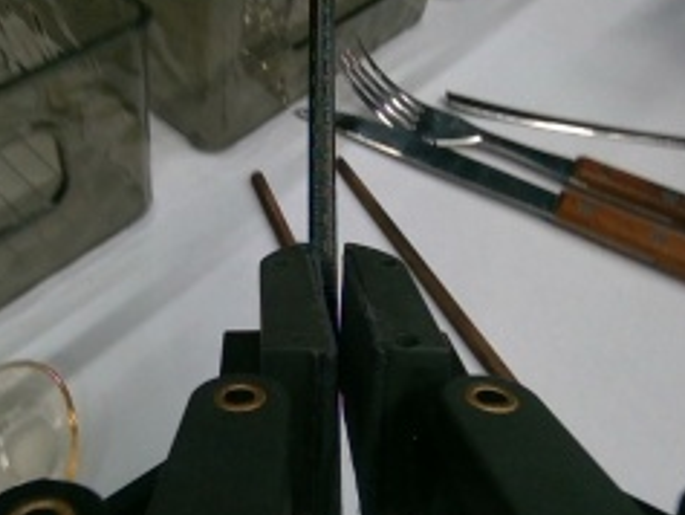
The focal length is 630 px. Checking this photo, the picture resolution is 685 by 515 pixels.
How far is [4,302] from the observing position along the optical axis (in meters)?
0.184

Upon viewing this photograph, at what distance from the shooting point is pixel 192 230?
218 millimetres

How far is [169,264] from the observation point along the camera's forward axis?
208mm

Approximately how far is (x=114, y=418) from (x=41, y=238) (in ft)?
0.187

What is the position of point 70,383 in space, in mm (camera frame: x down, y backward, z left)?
(37, -177, 80)

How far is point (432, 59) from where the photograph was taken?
1.001ft

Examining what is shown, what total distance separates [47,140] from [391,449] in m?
0.122

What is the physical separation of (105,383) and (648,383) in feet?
0.578

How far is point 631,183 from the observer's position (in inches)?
10.29

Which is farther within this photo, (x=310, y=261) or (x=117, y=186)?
(x=117, y=186)

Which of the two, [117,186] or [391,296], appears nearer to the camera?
[391,296]

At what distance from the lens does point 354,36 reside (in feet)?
0.879

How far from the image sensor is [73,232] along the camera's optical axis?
0.188 m

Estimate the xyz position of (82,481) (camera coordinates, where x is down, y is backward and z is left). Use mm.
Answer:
(60, -162, 70)

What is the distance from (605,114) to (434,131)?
0.091 m

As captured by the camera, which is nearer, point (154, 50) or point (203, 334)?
point (203, 334)

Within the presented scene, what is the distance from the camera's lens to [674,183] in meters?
0.285
